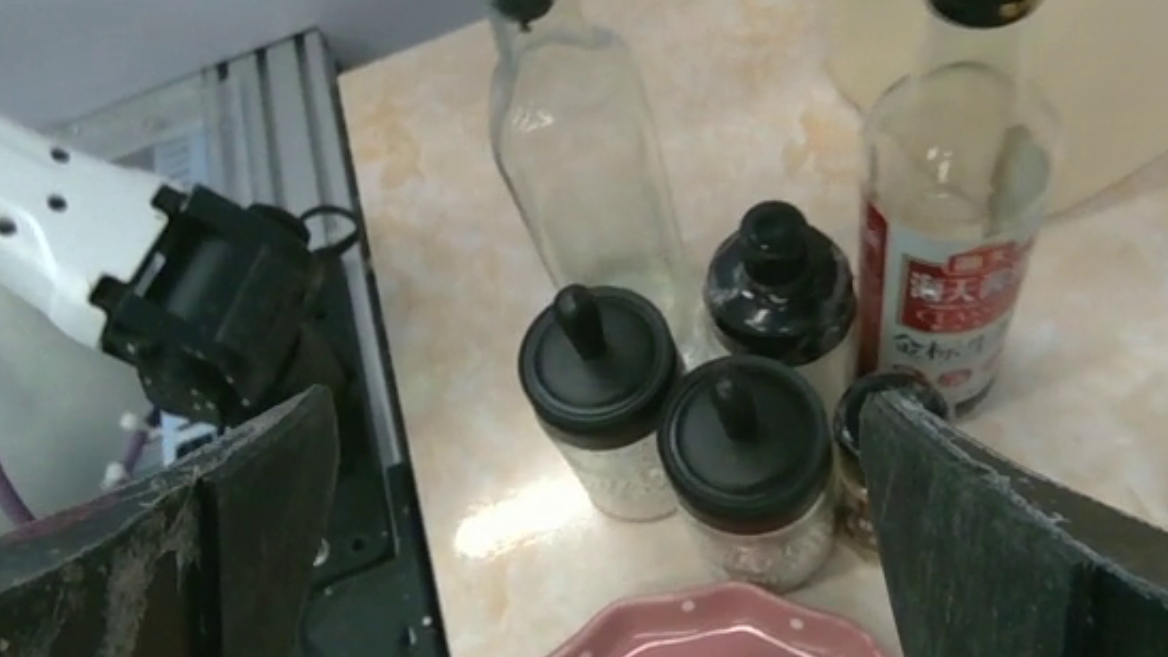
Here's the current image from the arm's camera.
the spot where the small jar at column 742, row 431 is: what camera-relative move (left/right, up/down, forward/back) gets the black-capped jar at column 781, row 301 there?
2 cm to the left, 4 cm down, 3 cm back
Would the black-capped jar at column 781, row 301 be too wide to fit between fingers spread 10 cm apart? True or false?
false
